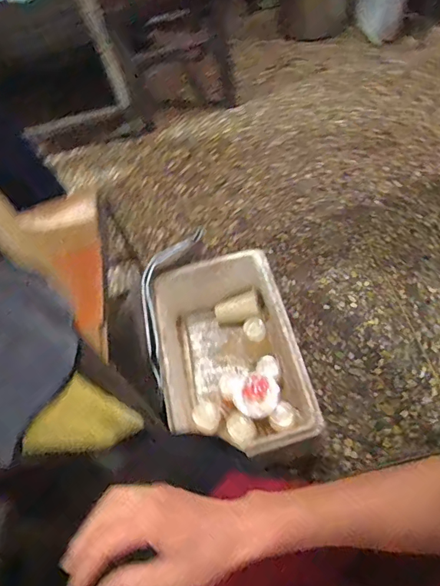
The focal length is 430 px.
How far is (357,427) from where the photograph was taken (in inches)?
39.45

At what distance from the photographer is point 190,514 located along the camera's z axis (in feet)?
1.339

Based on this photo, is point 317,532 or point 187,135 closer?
point 317,532

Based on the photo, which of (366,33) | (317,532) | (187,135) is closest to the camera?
(317,532)

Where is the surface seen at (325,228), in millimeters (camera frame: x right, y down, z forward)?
(323, -201, 1297)

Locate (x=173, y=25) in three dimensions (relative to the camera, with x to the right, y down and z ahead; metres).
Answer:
(-0.209, -1.202, 1.838)

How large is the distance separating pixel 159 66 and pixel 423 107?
3.343ft

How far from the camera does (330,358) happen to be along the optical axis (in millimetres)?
1086

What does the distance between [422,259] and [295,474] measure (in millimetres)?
679

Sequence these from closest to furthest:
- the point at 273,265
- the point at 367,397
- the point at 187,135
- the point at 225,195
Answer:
the point at 367,397
the point at 273,265
the point at 225,195
the point at 187,135

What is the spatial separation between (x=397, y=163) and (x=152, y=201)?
0.820 metres

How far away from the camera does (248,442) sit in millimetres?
819

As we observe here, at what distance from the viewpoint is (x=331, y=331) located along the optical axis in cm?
111.7

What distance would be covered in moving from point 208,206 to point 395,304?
64.5 centimetres

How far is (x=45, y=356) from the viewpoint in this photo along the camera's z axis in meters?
0.396

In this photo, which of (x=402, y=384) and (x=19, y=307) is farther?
(x=402, y=384)

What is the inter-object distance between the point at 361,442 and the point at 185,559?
2.289 ft

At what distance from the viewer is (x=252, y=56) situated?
1.704m

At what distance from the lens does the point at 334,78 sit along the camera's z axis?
1705mm

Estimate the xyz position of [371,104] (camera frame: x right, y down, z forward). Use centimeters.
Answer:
(57.7, -71.7, 156.4)

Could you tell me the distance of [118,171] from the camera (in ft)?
5.266

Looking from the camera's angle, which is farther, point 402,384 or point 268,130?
point 268,130

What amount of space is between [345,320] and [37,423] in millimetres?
857
